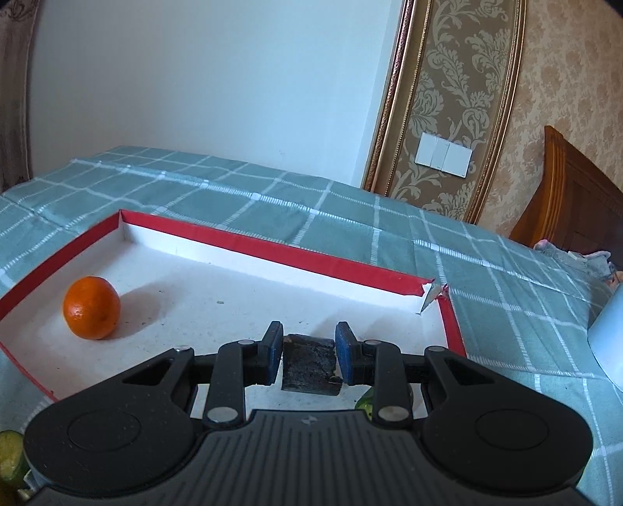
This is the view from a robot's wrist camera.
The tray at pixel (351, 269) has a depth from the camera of 245 millimeters.
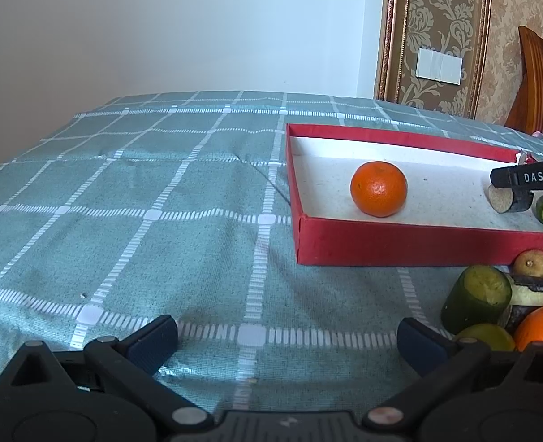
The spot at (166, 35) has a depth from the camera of 730 millimeters.
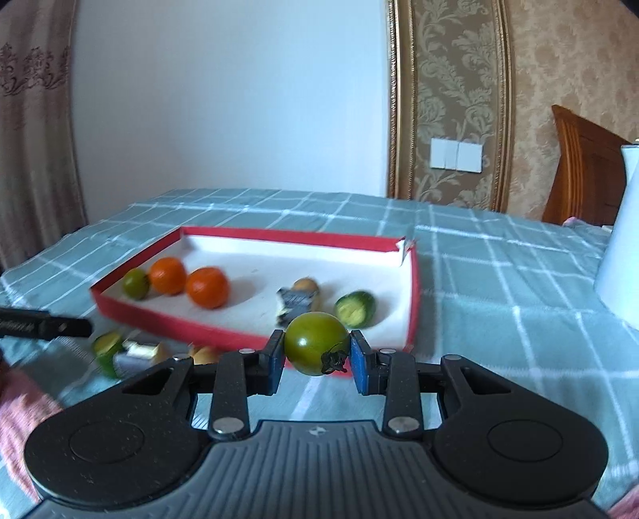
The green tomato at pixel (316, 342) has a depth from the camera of 117 millimeters.
